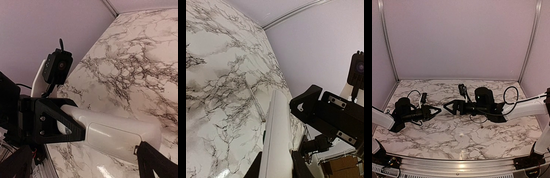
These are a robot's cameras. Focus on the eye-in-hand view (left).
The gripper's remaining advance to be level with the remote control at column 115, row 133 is 2.1 cm.
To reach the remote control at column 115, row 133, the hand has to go right.
